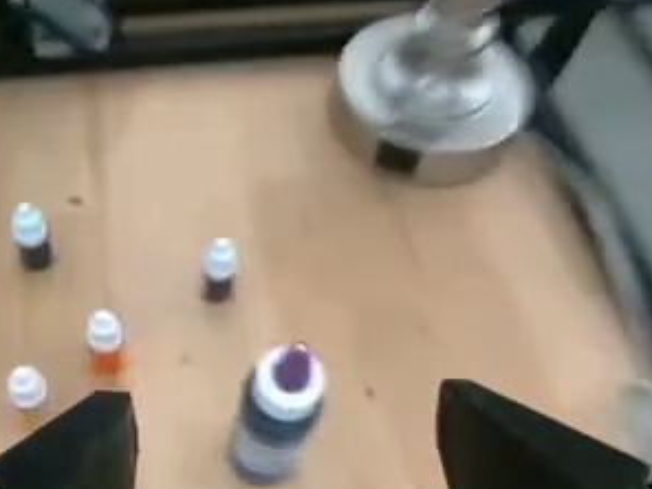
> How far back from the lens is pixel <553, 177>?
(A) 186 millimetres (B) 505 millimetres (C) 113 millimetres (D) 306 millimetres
B
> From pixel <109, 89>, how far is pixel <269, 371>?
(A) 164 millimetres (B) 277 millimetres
B
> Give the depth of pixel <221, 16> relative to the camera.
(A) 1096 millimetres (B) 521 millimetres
B
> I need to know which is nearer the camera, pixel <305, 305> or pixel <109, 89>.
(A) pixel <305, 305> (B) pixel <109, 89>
A
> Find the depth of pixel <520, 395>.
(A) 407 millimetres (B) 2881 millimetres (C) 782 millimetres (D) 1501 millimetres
A
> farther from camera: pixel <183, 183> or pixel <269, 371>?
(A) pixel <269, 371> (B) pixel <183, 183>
B
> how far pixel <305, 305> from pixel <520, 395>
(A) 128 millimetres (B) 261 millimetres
A
